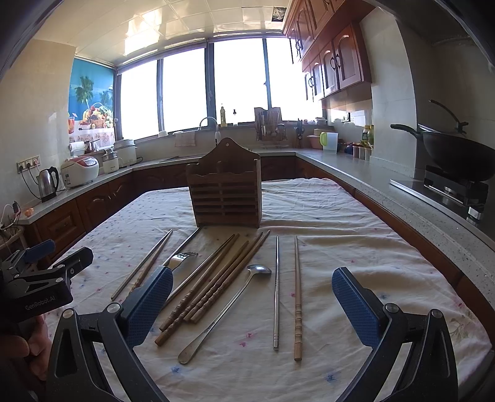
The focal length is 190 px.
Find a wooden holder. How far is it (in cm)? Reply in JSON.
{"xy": [225, 195], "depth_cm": 37.8}
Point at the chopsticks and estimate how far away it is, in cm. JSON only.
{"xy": [209, 287], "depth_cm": 23.4}
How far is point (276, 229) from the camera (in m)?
0.377
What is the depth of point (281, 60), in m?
1.701
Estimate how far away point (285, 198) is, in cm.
54.8
